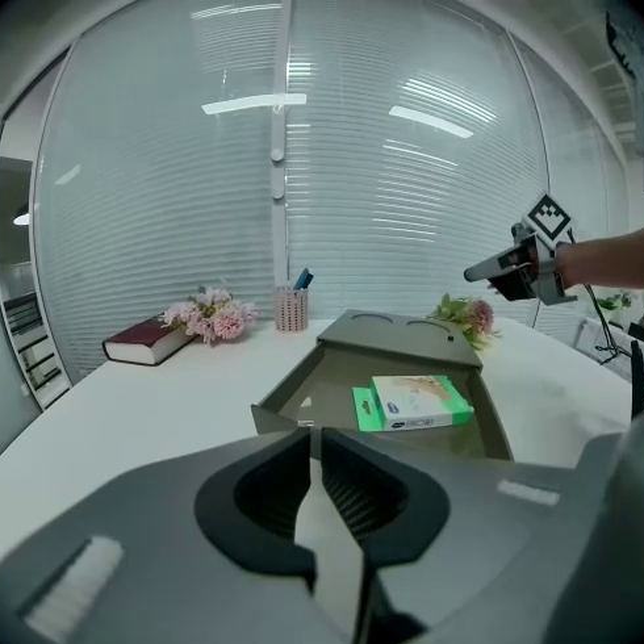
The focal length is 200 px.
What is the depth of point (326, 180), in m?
0.438
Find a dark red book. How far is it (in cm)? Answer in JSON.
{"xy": [149, 342], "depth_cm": 26.9}
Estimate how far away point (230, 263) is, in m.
0.479
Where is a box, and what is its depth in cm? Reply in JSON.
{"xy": [397, 402], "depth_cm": 19.3}
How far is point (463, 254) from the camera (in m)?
0.543
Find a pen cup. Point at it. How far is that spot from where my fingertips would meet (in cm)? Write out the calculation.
Where the fingertips would meet: pixel (338, 423), depth ≈ 11.0 cm
Pen cup: pixel (289, 302), depth ≈ 41.4 cm
Forward = object depth - fingertip depth = 41.4 - 11.0 = 30.4 cm
Right of the fingertips ≈ -8.3 cm
Down from the fingertips ≈ -11.7 cm
Total distance = √(forward² + right² + down²) = √(30.4² + (-8.3)² + (-11.7)²) = 33.6 cm
